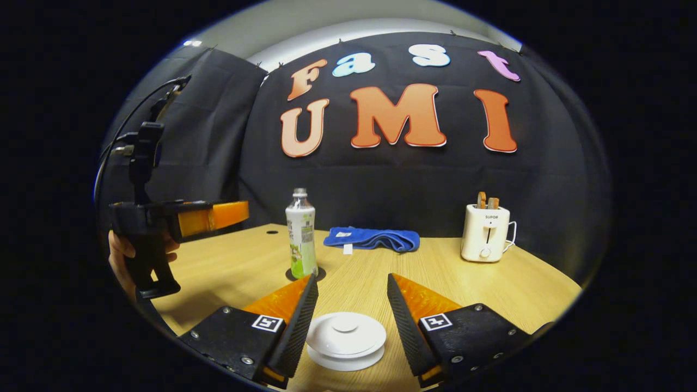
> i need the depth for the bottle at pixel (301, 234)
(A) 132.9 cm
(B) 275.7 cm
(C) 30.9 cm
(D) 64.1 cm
(C) 30.9 cm
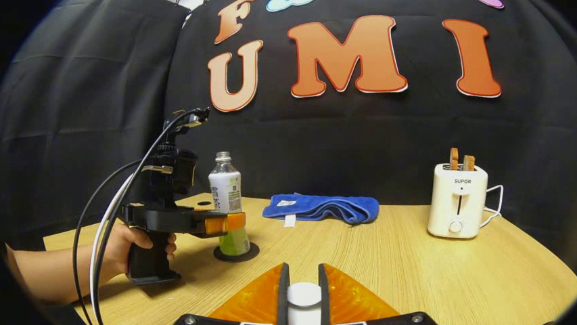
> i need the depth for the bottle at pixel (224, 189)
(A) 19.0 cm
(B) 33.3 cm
(B) 33.3 cm
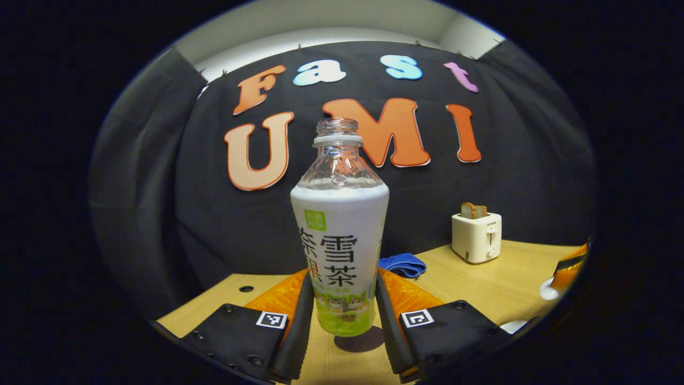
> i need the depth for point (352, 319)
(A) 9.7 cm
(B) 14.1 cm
(A) 9.7 cm
